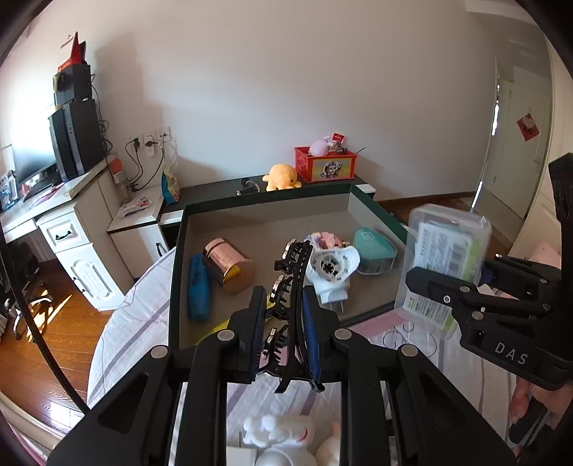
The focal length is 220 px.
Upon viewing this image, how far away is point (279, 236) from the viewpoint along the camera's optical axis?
329 millimetres

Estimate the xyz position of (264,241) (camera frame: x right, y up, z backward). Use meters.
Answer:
(-0.025, -0.008, -0.318)

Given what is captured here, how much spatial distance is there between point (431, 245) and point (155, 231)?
1068 mm

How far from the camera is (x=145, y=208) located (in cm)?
95.3

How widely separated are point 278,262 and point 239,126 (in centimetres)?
120.6

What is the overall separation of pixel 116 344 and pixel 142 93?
1244 mm

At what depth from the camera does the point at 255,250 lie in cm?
30.4

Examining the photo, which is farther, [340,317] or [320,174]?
[320,174]

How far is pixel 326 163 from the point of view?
1185 mm

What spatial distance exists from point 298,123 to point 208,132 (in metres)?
0.53

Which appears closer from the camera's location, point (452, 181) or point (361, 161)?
point (361, 161)

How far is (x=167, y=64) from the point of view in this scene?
2.580ft

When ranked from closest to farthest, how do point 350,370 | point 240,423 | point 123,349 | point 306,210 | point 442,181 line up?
point 350,370 < point 240,423 < point 123,349 < point 306,210 < point 442,181

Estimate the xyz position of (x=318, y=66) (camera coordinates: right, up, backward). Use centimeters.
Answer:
(22.4, 101.2, -102.1)

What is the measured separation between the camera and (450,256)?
10.8 centimetres

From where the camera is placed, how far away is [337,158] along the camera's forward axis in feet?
3.89

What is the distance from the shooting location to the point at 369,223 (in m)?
0.33

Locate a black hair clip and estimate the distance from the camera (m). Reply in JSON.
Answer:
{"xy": [290, 308], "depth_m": 0.104}
